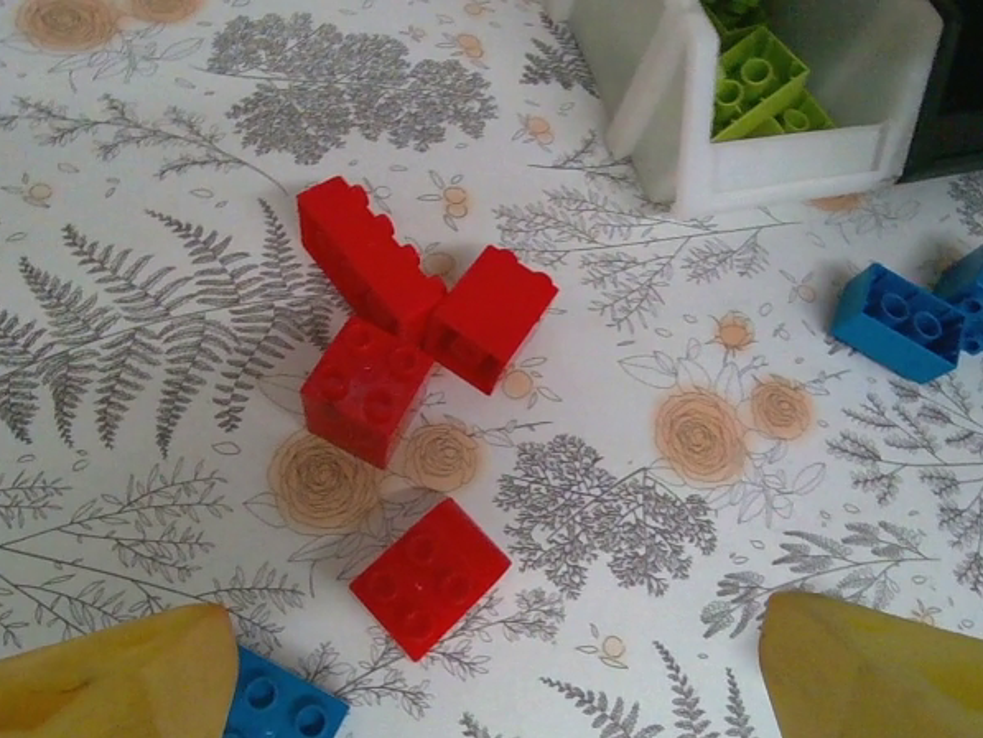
(1) Out of the black container @ column 960, row 130 and the blue brick @ column 891, row 320, which is farther from where the gripper's fingertips are?
Solution: the black container
(2) Consider the white container @ column 649, row 50. Is the black container @ column 960, row 130 to its right or its left in the image?
Solution: right
(3) To get the blue brick @ column 891, row 320 onto the white container @ column 649, row 50, is the required image direction down or up?
Solution: up
(4) Is 12in forward too far, in the sense that the gripper's fingertips would go past the white container @ column 649, row 50?
Solution: yes
